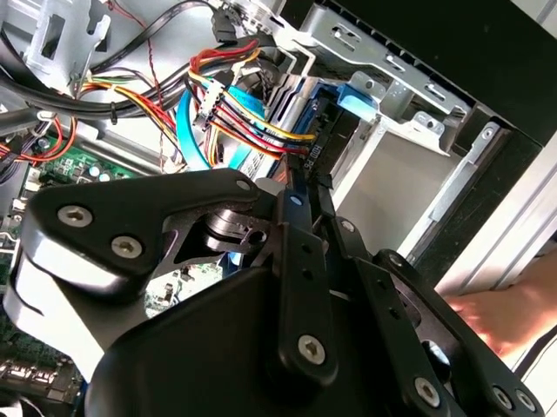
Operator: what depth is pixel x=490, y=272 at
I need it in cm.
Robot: 40.3
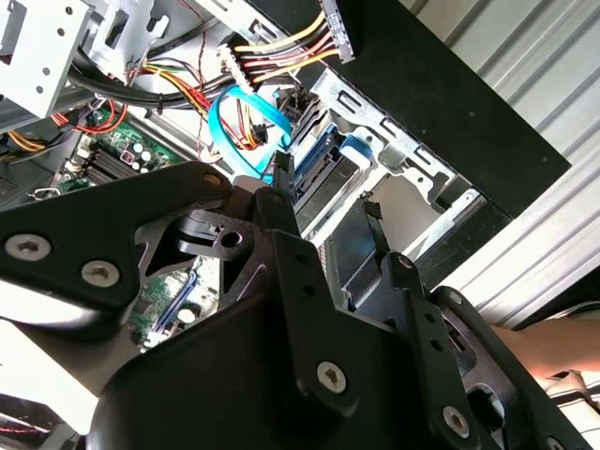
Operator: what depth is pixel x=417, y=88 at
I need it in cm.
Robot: 15.9
